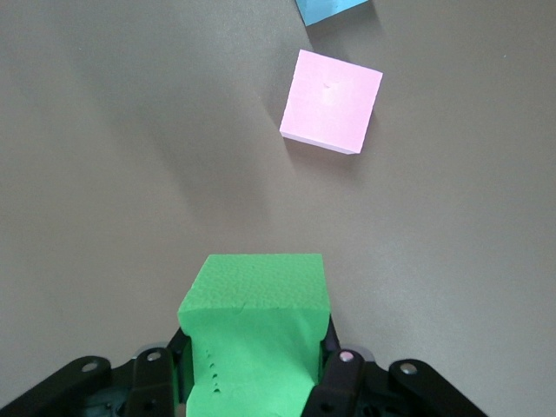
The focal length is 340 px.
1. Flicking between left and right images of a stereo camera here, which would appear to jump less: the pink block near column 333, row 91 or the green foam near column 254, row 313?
the pink block
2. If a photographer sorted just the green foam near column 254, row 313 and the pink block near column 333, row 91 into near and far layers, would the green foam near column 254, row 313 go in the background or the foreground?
the foreground
